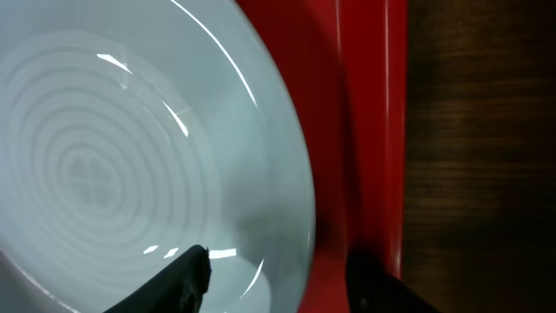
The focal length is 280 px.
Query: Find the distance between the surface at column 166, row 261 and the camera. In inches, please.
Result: ~4.8 in
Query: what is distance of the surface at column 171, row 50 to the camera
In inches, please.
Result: ~3.6 in
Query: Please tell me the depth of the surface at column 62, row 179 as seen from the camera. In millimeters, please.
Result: ~123 mm
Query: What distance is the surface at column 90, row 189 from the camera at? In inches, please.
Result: ~4.7 in
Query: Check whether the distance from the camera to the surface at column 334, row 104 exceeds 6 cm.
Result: Yes
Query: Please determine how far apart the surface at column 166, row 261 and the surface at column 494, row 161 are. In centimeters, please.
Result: ~12.7 cm
